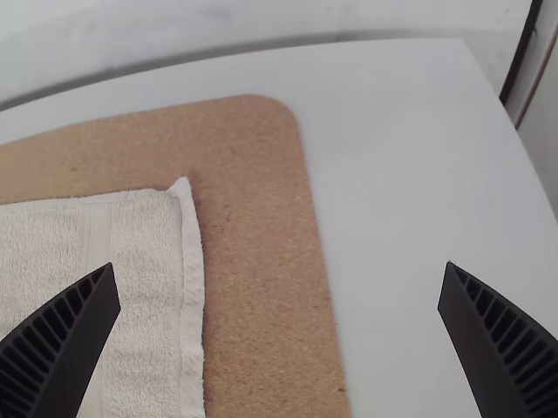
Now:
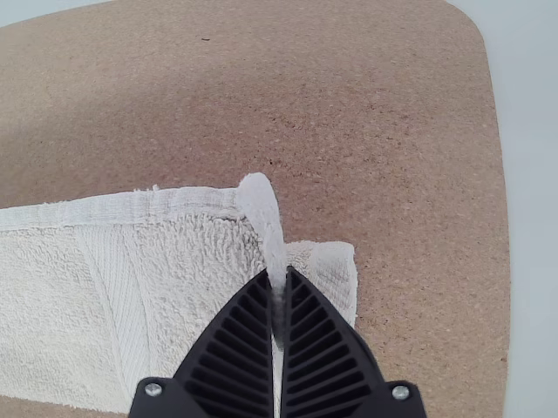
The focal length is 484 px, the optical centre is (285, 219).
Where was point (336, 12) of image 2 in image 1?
[172, 126]
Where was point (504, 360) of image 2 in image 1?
[341, 390]
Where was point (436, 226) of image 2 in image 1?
[259, 289]
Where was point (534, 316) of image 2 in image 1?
[368, 349]
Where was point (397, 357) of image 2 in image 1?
[240, 397]
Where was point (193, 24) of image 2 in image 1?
[66, 155]
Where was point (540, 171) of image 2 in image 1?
[359, 223]
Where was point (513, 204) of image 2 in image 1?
[332, 257]
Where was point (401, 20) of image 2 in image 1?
[226, 120]
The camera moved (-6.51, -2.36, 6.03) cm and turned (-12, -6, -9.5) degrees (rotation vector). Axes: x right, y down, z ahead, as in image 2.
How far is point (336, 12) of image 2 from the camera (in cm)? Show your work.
Match in image 1: (172, 126)
Lens distortion: too large to triangulate
Depth by eye ≈ 28.7 cm
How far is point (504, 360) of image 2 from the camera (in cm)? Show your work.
Match in image 1: (341, 390)
Lens distortion: too large to triangulate
Depth by eye ≈ 21.7 cm
